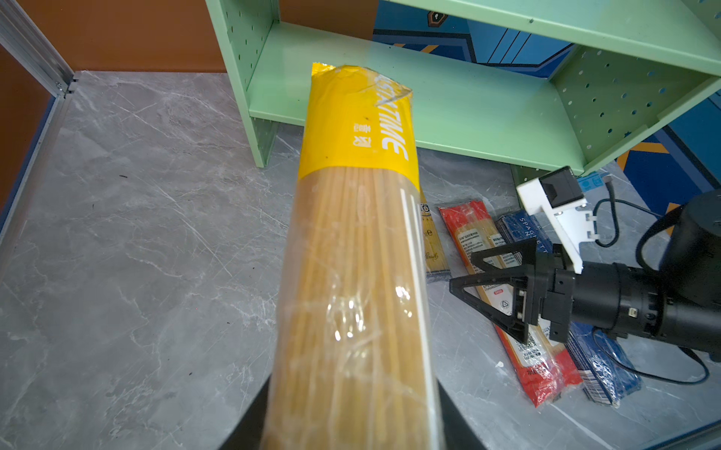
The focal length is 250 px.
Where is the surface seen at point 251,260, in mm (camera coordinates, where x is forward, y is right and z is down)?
(374, -148, 56)

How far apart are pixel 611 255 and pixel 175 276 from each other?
741 mm

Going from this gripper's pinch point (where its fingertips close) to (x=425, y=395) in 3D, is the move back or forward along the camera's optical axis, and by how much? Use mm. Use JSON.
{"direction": "back", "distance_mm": 35}

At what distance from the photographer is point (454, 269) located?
0.415m

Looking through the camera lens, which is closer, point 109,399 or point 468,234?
point 109,399

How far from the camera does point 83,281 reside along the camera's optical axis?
334 millimetres

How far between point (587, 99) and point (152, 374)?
2.305 feet

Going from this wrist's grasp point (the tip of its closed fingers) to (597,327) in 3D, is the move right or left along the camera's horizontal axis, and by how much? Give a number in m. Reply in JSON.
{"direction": "right", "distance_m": 0.239}

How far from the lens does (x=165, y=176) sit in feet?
1.351

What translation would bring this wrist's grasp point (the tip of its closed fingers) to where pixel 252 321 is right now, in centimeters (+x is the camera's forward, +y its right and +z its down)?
(24.7, -13.3, 7.7)

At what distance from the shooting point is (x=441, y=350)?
0.359 metres

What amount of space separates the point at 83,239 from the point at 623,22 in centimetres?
67.9

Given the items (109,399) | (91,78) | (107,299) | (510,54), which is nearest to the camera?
(109,399)

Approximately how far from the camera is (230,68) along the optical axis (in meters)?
0.279

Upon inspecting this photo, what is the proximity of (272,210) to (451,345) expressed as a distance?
33.3cm

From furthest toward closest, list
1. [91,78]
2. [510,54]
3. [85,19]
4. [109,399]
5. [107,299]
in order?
[510,54]
[91,78]
[85,19]
[107,299]
[109,399]

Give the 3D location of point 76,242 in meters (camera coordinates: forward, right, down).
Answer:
(0.352, -0.383, 0.029)

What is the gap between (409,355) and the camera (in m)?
0.064

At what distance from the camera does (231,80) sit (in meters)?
0.292

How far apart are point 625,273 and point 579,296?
0.140 ft

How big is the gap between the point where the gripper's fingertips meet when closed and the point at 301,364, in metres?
0.041

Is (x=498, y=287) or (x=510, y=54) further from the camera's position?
(x=510, y=54)

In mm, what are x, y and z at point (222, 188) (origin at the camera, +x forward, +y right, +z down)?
(417, -212, -50)

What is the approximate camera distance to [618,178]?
564 millimetres

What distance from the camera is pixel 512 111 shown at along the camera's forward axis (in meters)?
0.405

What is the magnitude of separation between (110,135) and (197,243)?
0.825ft

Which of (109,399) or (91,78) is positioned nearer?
(109,399)
